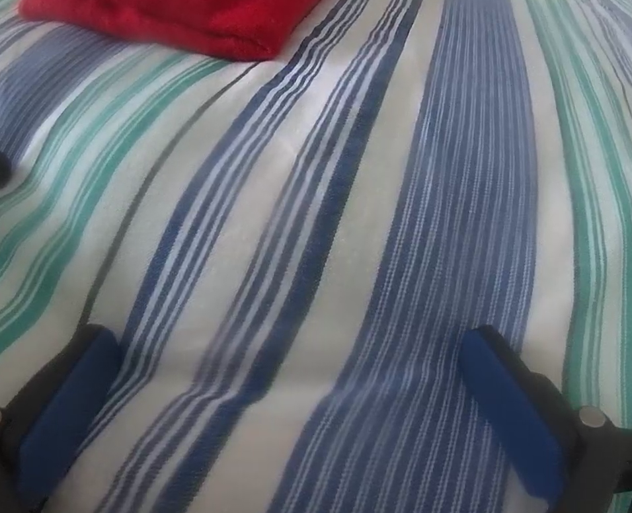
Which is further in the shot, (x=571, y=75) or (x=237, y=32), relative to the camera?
(x=571, y=75)

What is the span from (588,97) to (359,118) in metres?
0.141

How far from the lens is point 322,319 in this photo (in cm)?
9.2

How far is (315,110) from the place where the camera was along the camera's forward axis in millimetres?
128

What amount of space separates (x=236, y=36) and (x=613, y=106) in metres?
0.201

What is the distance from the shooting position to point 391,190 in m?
0.112

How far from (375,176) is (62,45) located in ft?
0.544

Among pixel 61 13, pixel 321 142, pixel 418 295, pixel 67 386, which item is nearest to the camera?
pixel 67 386

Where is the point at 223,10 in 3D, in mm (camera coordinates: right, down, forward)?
(-41, -109, 155)

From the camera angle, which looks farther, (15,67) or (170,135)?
(15,67)

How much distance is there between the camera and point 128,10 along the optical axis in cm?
16.2

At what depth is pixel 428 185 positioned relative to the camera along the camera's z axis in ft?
0.377

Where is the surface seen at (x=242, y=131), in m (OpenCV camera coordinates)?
(-0.022, -0.038, 0.119)

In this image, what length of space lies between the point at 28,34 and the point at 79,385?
19.8cm

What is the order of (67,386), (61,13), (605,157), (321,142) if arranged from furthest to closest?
1. (61,13)
2. (605,157)
3. (321,142)
4. (67,386)

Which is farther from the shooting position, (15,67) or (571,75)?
(571,75)

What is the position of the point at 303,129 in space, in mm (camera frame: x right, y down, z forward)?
(-4, -39, 121)

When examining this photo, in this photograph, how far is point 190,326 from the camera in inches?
3.53

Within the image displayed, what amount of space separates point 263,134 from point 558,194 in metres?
0.101

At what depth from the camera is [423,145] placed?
0.125 meters

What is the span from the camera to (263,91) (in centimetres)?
13.3

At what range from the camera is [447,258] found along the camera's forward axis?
10.2 cm
